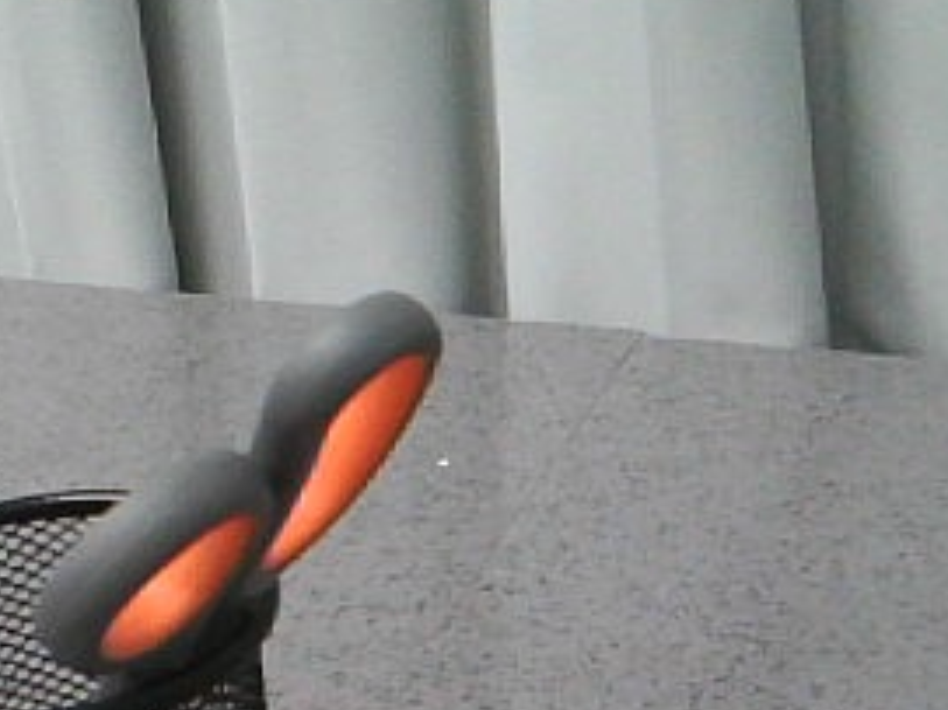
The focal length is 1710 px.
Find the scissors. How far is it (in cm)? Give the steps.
Position in the image: (197, 543)
Opposite edges: (63, 661), (437, 323)
Size in pixels = √((437 − 63)² + (661 − 323)²) = 504 px
True size ≈ 7.3 cm
Depth = focal length × true size / size in pixels = 1710 × 7.3 / 504 = 24.8 cm
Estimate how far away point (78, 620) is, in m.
0.240
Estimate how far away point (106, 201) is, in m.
0.755
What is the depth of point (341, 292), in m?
0.730
